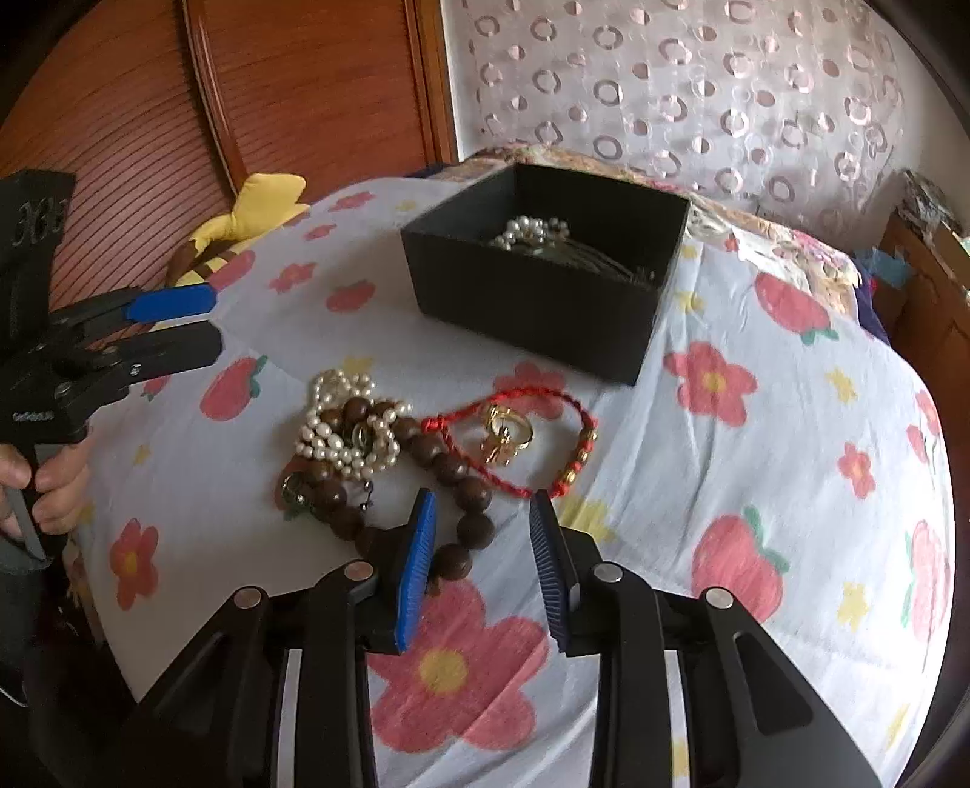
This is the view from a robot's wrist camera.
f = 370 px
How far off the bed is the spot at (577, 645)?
about 5.1 centimeters

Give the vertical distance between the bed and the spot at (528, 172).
about 5.1 centimeters

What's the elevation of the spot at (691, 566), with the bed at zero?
about 0.0 centimeters

